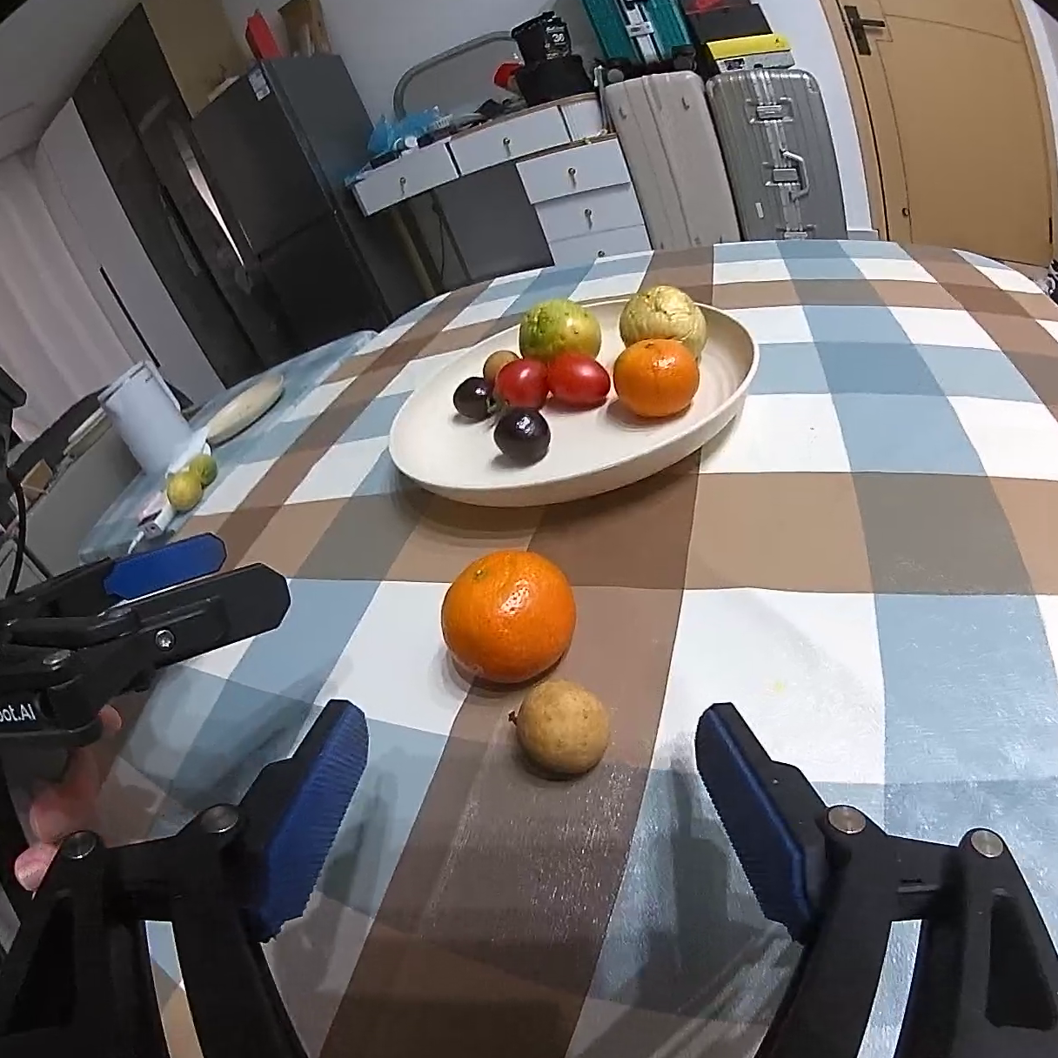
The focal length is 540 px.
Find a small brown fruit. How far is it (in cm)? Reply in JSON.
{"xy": [559, 722], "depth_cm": 13.8}
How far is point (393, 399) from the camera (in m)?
0.394
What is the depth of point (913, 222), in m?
1.444
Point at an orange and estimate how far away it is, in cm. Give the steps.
Location: (506, 612)
Edge pixels: (441, 617), (575, 617)
Size in the image = 575 - 441 = 134 px
Physical size ≈ 4.1 cm
Depth = focal length * physical size / size in the image = 540 * 4.1 / 134 = 16.5 cm
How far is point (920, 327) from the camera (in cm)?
24.9
